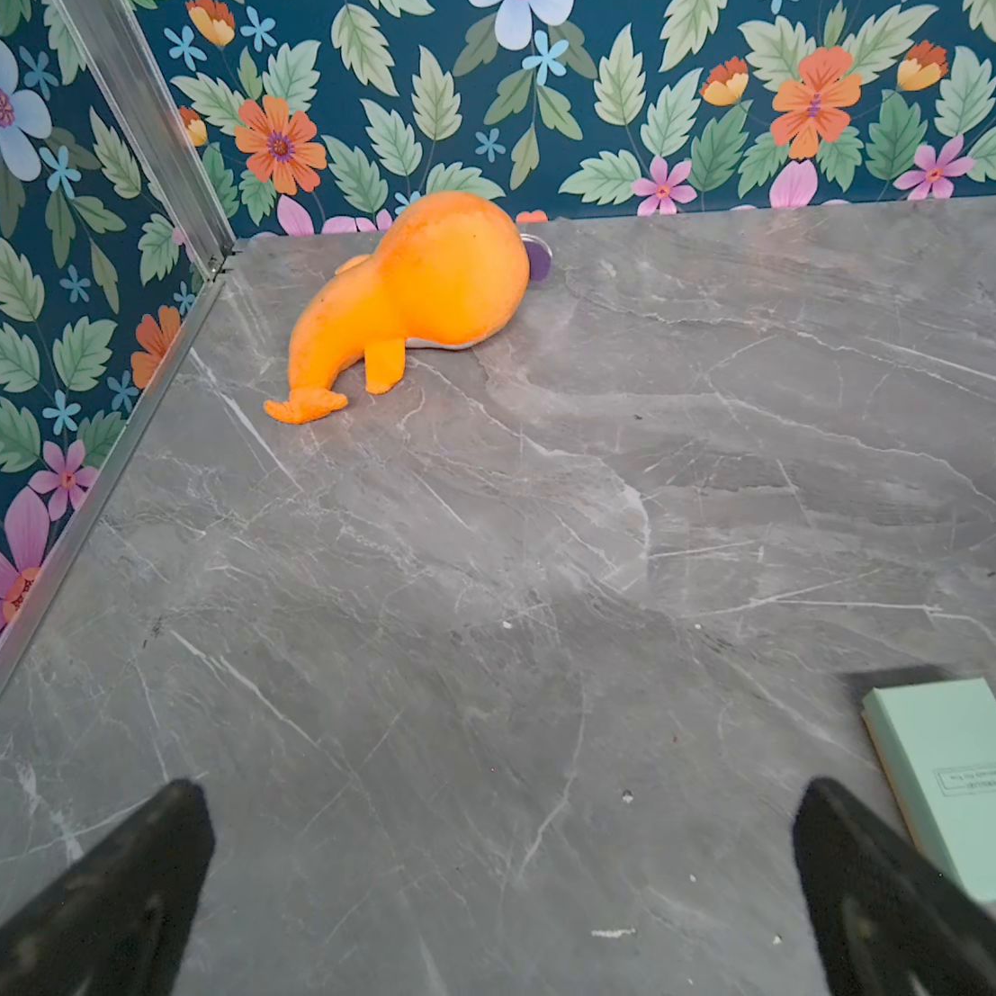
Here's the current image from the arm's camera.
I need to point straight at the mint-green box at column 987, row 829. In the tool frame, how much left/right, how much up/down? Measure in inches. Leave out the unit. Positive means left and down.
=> -7.6, 5.8
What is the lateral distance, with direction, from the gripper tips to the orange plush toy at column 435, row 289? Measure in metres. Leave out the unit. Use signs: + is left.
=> 0.055
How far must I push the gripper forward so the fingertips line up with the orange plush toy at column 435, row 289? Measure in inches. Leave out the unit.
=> 14.9
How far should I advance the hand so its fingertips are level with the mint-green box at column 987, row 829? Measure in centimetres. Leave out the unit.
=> 9.6
